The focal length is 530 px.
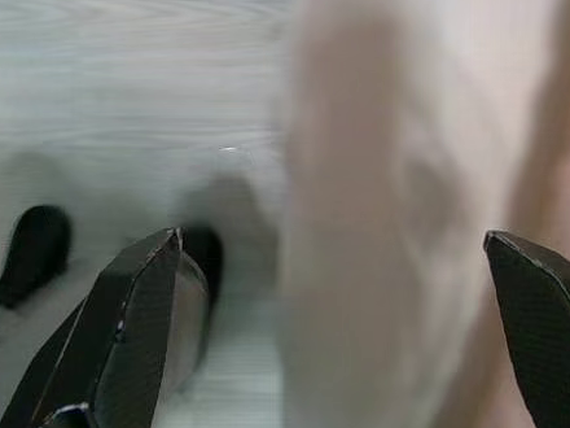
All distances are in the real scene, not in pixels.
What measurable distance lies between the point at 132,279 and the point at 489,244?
7.4cm

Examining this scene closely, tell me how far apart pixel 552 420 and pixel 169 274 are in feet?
0.240

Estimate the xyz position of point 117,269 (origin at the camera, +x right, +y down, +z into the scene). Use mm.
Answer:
(-28, 9, 89)

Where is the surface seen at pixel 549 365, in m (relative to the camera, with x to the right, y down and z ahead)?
(0.043, 0.024, 0.086)

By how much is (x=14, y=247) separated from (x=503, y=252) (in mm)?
666

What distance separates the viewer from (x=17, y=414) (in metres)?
0.068

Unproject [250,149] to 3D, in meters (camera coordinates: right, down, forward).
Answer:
(-0.043, -0.080, 0.652)

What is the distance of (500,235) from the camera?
0.110 m

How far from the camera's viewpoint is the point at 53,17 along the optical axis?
0.664 metres

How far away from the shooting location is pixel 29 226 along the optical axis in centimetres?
66.5

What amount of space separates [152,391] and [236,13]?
0.632 metres

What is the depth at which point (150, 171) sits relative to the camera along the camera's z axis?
662mm

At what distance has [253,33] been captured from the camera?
2.143 ft

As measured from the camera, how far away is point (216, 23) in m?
0.654

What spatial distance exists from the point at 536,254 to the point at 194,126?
58.5 cm

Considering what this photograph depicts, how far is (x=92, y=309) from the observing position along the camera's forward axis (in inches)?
3.23

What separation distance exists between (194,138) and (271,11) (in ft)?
0.620

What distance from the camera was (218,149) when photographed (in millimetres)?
654
